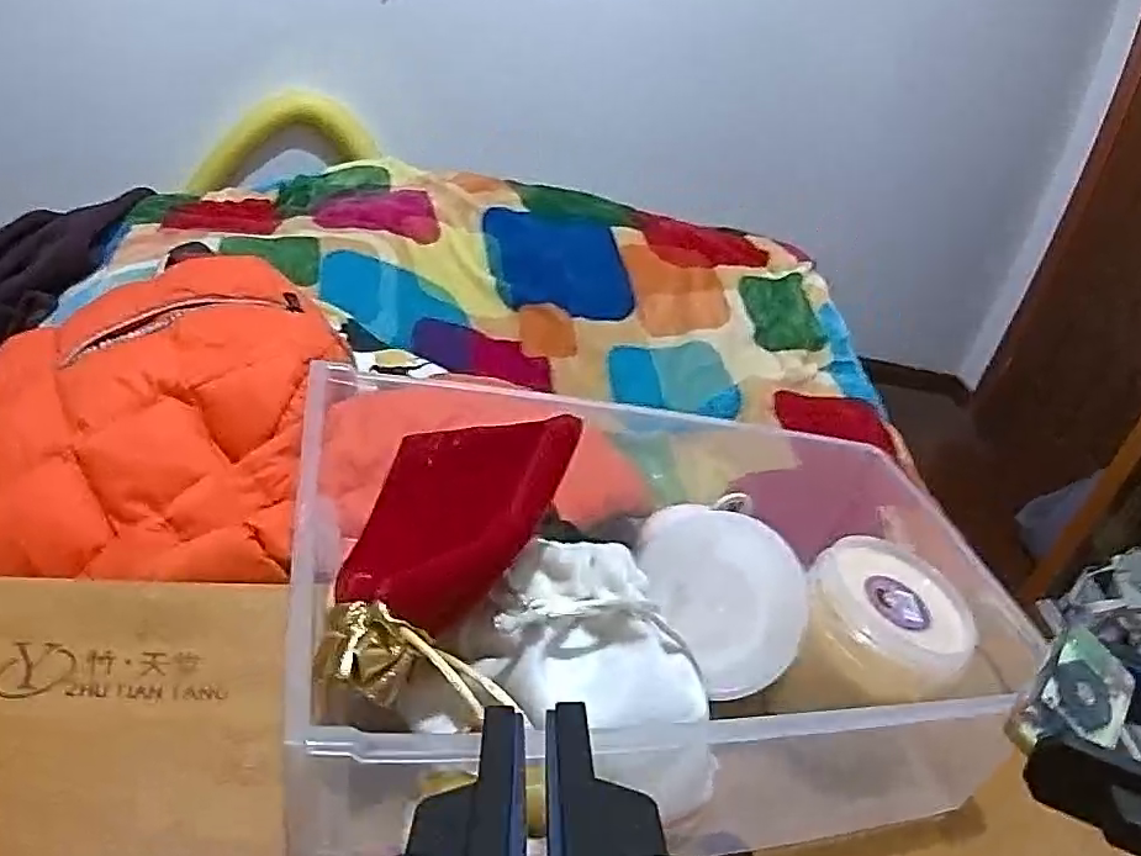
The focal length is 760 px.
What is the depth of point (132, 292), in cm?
39.0
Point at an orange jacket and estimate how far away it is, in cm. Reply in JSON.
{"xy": [146, 442], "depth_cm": 31.3}
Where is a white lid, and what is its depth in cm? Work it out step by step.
Position in the image: (720, 588)
Edges: (680, 505), (781, 675)
Size in the image = sqrt((781 - 680)^2 + (675 - 505)^2) = 198 px
Real size ≈ 6.7 cm
Distance = focal length * real size / size in the image = 760 * 6.7 / 198 = 25.7 cm
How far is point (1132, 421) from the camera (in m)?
1.627
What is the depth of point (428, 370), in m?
0.521
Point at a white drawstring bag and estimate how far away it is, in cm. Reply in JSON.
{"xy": [613, 669], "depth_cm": 19.4}
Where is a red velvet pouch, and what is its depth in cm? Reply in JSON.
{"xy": [473, 522], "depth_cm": 19.5}
